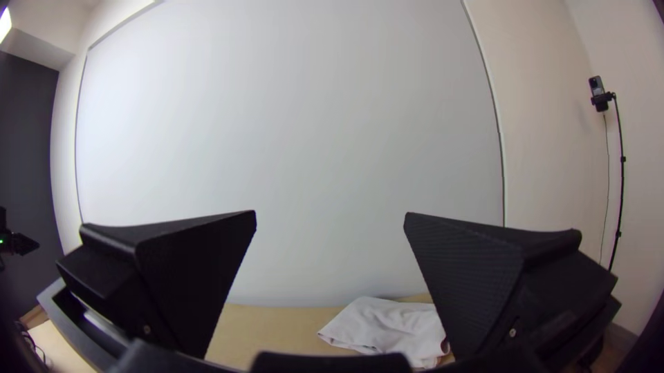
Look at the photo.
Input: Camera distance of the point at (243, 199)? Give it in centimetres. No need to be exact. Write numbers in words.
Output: sixty-four centimetres
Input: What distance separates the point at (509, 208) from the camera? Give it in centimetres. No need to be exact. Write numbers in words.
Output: fifty-nine centimetres
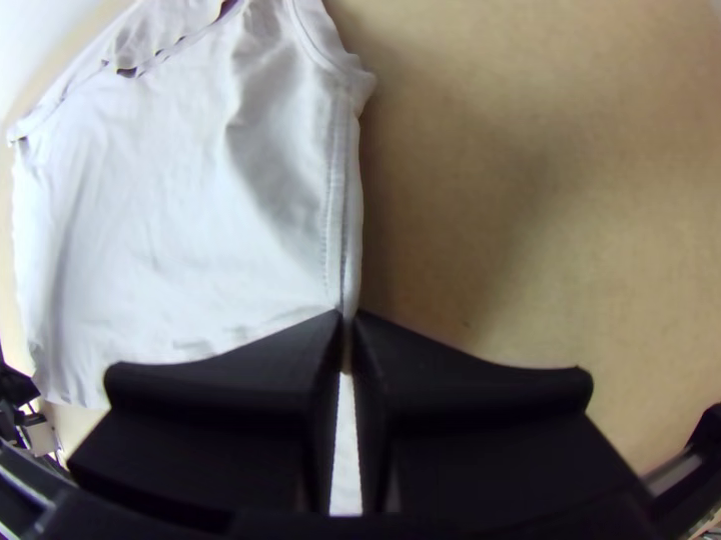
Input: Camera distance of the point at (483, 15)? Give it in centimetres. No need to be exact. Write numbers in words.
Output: sixteen centimetres
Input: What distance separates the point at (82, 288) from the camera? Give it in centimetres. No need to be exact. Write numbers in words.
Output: twenty-eight centimetres
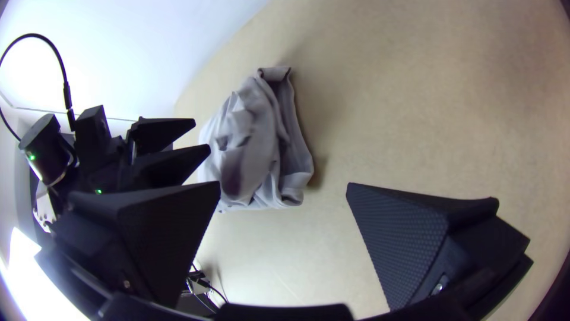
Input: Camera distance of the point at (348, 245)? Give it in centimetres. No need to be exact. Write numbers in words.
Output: twenty centimetres
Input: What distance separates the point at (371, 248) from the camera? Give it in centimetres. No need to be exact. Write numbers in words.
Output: eight centimetres
